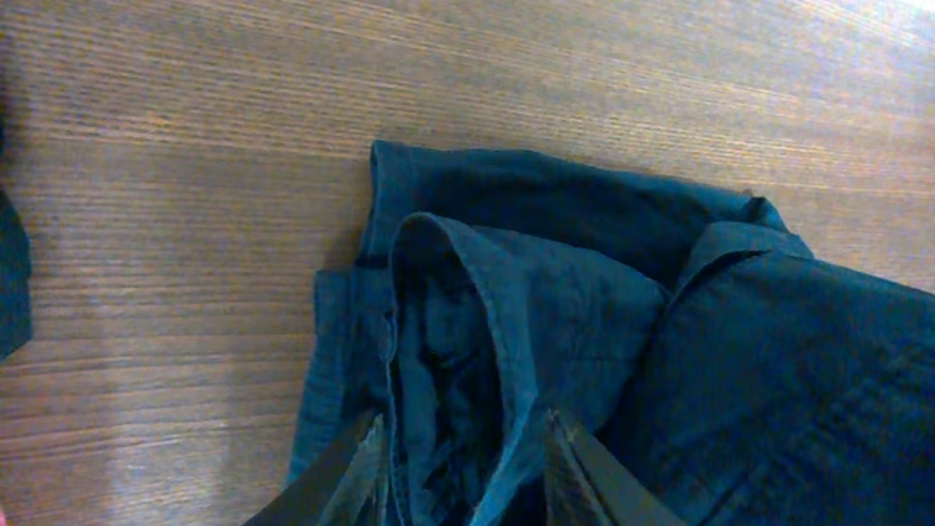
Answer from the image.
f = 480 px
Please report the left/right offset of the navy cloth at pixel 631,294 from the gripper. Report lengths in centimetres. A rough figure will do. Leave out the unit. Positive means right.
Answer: +7
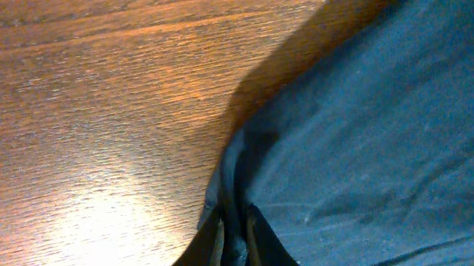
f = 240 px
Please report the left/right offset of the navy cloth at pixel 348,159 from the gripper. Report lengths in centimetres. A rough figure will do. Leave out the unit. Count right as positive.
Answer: +5
